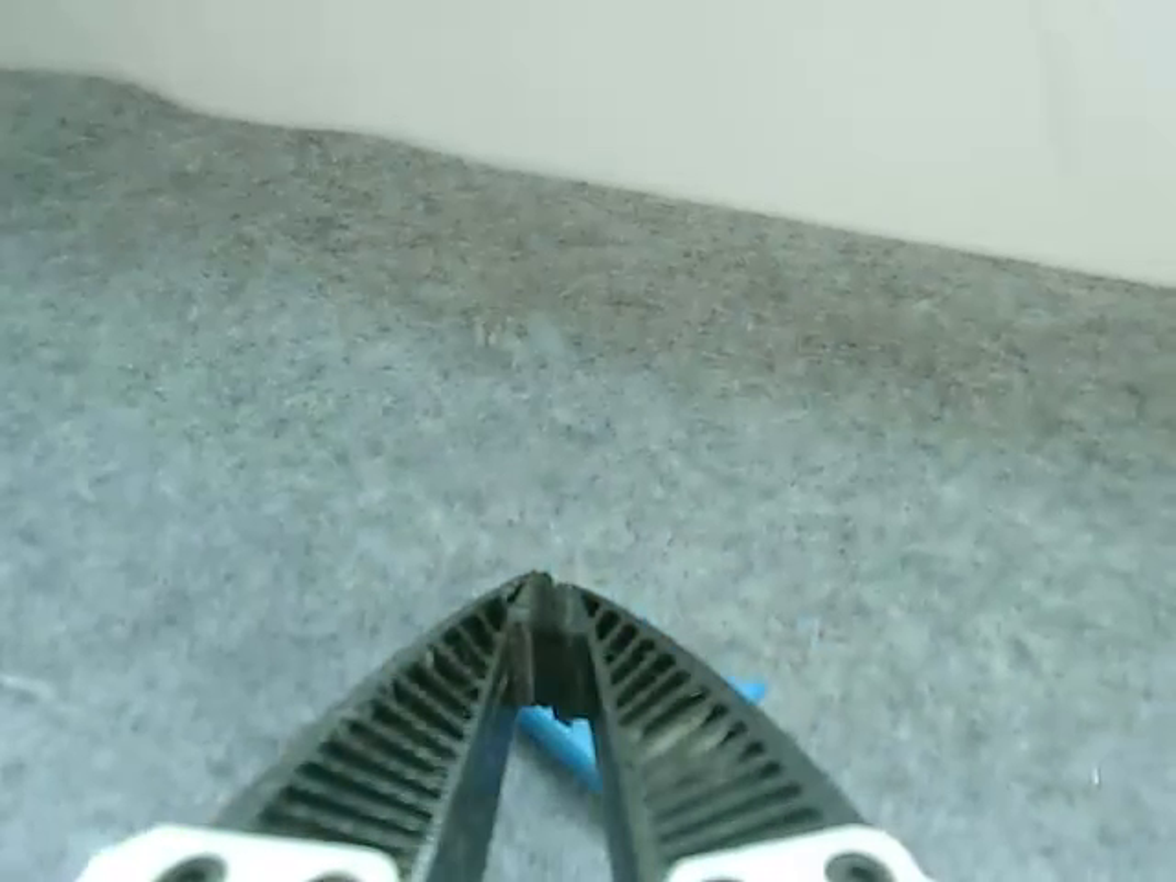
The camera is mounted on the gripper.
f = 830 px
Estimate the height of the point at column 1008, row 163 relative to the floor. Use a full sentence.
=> Relative to the floor, the height of the point at column 1008, row 163 is 3.0 cm.
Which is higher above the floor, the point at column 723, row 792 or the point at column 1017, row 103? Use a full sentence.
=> Of the point at column 723, row 792 and the point at column 1017, row 103, the point at column 723, row 792 is higher.
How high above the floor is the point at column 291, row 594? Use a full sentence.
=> Relative to the floor, the height of the point at column 291, row 594 is 0.0 cm.
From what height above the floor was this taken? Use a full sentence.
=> The lens's height over the floor is 14.9 cm.
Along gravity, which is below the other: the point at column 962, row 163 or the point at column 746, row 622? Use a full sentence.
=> The one that's lower is the point at column 746, row 622.
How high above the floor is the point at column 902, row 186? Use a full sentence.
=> The point at column 902, row 186 is 1.6 cm above the floor.
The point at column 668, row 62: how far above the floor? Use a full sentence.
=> Measured up from the floor, the point at column 668, row 62 is at 4.5 cm.
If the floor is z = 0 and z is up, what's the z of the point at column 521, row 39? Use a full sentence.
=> The point at column 521, row 39 is 4.5 cm above the floor.
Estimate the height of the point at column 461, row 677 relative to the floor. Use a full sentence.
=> Measured up from the floor, the point at column 461, row 677 is at 6.1 cm.
